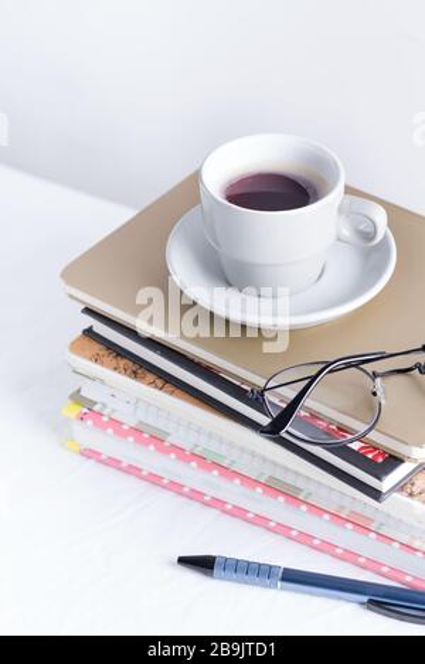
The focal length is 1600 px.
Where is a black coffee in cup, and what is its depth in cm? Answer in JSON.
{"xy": [271, 193], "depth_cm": 98.0}
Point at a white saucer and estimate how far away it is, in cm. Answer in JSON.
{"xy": [267, 312], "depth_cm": 96.5}
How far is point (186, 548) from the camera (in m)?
0.991
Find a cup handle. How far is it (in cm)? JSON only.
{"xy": [361, 221], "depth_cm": 98.9}
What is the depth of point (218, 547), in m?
0.991
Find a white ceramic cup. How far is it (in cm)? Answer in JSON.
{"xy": [282, 231], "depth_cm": 93.0}
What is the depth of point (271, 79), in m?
1.140
